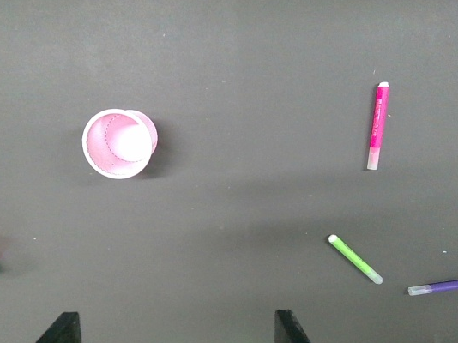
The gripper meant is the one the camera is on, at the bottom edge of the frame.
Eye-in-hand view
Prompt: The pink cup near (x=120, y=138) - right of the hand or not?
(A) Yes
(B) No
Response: B

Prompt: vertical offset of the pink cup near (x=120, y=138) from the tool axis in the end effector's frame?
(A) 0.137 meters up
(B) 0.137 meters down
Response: A

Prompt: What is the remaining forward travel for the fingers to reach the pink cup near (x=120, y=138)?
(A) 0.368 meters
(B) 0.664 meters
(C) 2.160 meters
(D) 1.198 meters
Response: A

